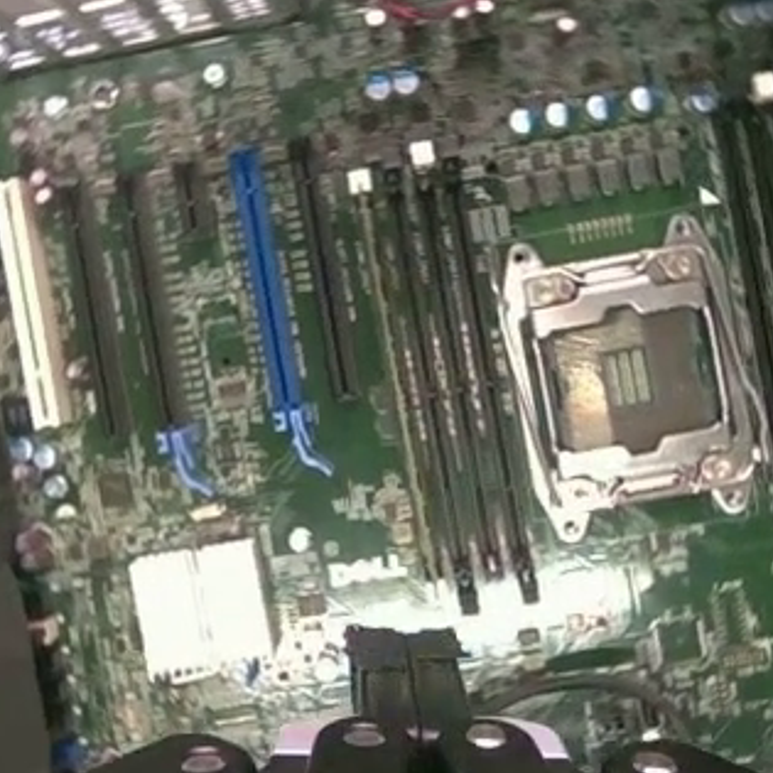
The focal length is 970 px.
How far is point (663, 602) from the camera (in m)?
0.330
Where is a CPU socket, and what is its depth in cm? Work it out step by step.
Pixel: (639, 408)
Endpoints: (611, 256), (655, 495)
Apparent size = √((655 − 611)² + (495 − 256)²) = 243 px
Real size ≈ 8.2 cm
Depth = focal length × real size / apparent size = 970 × 8.2 / 243 = 32.7 cm
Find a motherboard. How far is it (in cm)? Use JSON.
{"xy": [447, 298], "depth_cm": 33.4}
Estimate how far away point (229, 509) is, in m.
0.338
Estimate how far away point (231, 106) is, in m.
0.340
